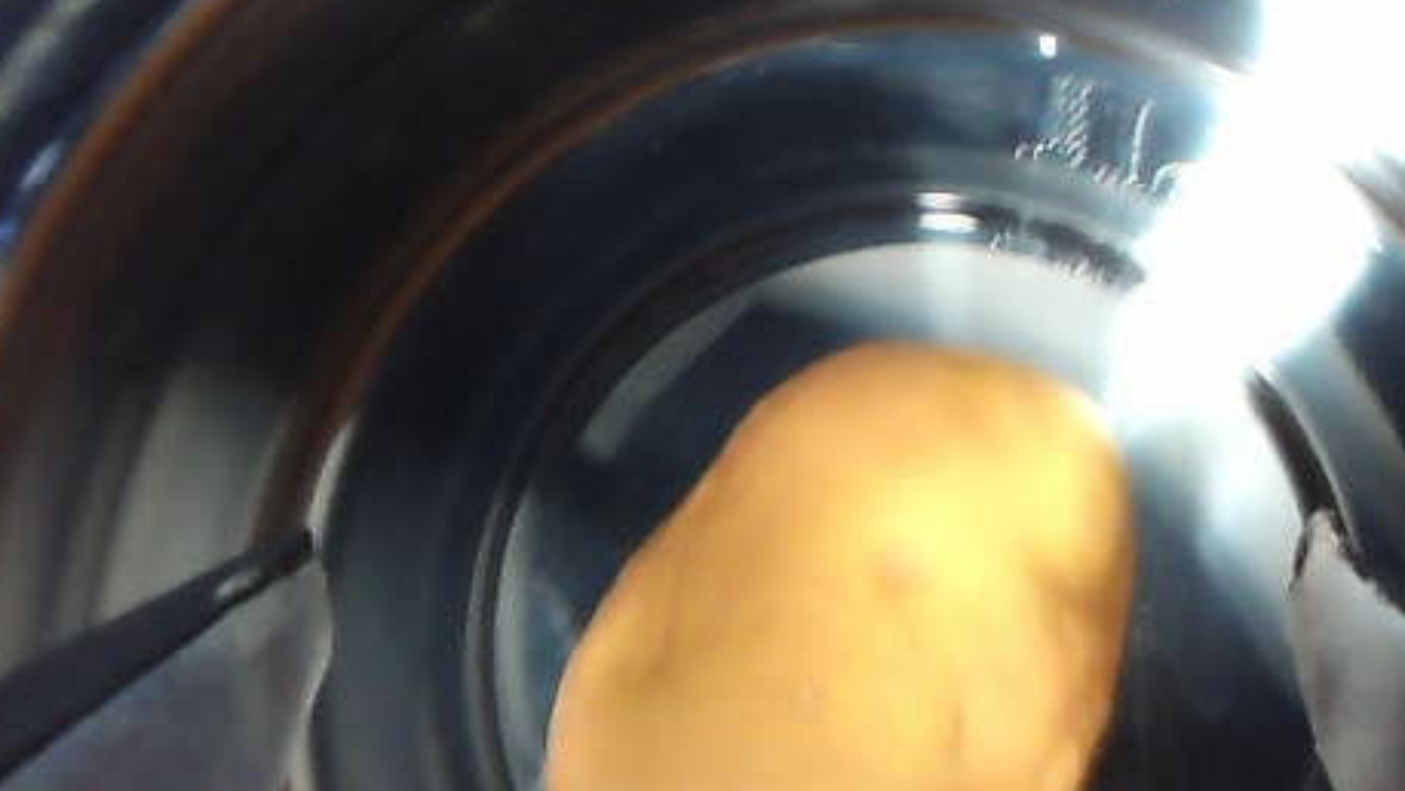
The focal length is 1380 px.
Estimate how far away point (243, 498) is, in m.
0.184
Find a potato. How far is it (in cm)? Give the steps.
Pixel: (851, 645)
Edges: (567, 666), (1102, 737)
Apparent size = √((1102 - 567)² + (737 - 666)²) = 540 px
Real size ≈ 6.2 cm
Depth = focal length · real size / apparent size = 1380 · 6.2 / 540 = 15.8 cm
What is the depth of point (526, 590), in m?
0.211
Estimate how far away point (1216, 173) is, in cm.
19.7
